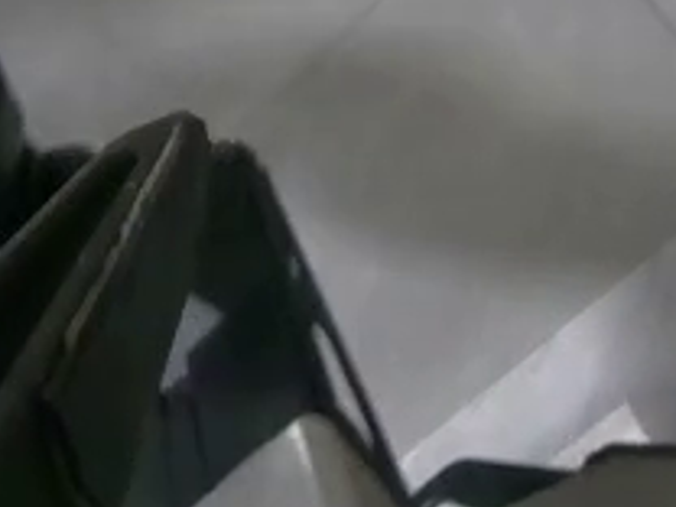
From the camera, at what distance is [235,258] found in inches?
23.18

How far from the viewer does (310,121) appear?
78.7 cm

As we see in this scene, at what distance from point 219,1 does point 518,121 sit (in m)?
0.247

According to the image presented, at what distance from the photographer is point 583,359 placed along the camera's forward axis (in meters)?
1.000

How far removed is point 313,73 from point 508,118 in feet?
0.512

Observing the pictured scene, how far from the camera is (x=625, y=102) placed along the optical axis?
2.653 feet

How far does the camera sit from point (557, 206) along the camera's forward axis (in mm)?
881

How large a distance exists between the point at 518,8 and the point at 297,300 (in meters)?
0.300

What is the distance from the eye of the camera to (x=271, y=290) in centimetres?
56.7

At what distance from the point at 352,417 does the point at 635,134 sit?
43.6cm

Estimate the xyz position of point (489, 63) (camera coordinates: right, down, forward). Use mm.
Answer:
(110, -139, 766)

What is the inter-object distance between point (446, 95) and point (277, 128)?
0.409 ft

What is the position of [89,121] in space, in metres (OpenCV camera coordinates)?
(-0.165, -0.092, 0.766)

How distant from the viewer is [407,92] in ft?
2.546

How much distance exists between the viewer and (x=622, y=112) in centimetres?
81.7

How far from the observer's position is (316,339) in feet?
1.769

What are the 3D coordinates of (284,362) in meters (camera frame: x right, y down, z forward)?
(-0.023, 0.052, 0.534)
